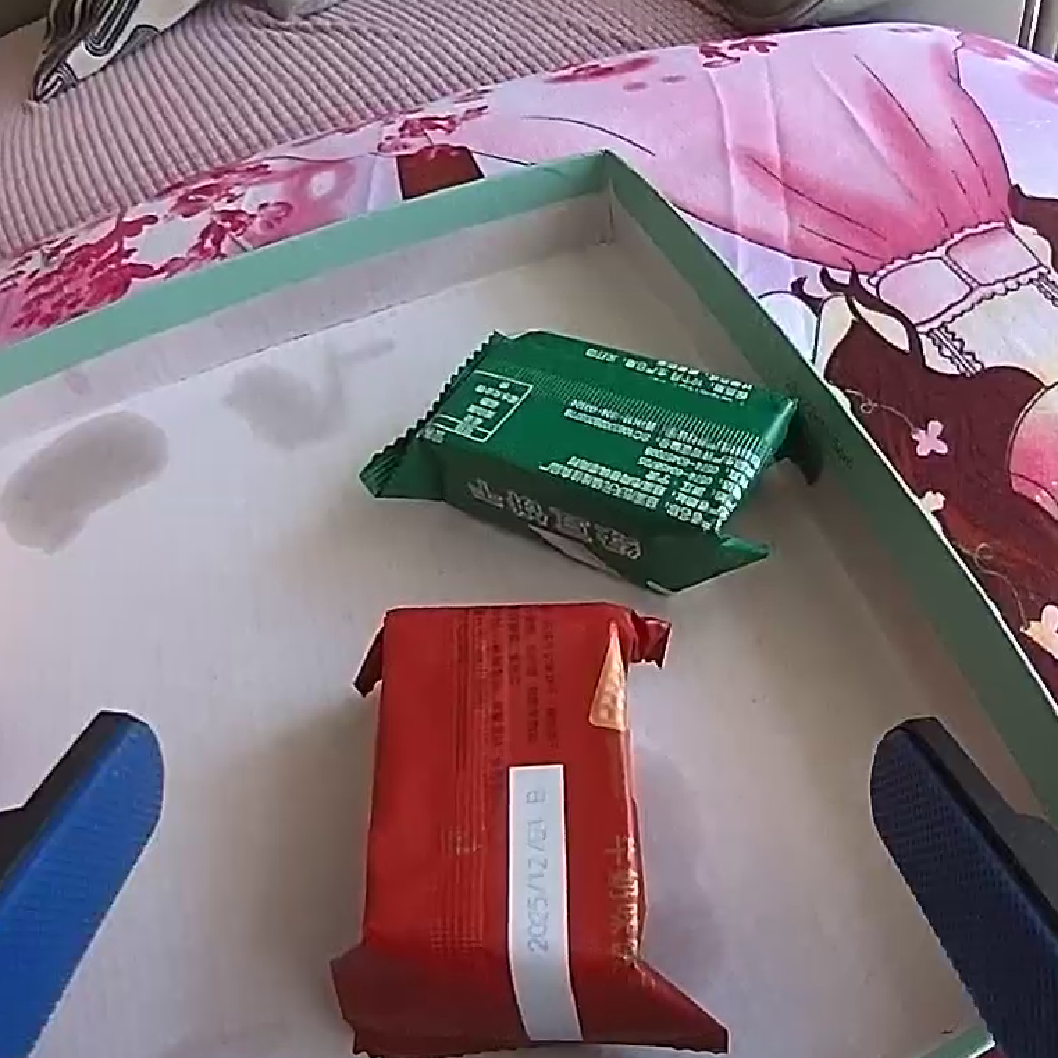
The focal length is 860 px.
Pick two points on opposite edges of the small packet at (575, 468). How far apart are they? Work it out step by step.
Physical span ≈ 4.3 cm
Endpoints: (555, 545), (609, 347)
Span in pixels = sqrt((609 - 555)^2 + (545 - 347)^2) = 205 px
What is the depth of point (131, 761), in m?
0.098
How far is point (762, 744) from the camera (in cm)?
14.2
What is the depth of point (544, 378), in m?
0.176
